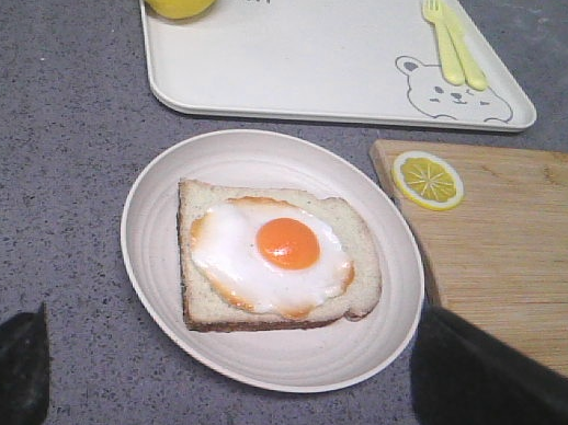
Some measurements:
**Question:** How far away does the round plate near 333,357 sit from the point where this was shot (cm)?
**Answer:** About 32.6 centimeters.

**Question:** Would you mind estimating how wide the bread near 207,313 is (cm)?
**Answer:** About 13.4 centimeters.

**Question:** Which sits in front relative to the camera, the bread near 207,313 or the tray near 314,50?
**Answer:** The bread.

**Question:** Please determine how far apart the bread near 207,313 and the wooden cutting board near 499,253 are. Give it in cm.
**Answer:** About 23.0 centimeters.

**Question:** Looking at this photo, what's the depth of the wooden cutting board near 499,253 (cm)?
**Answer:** About 39.7 centimeters.

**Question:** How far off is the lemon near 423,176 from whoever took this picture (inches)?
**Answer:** About 16.7 inches.

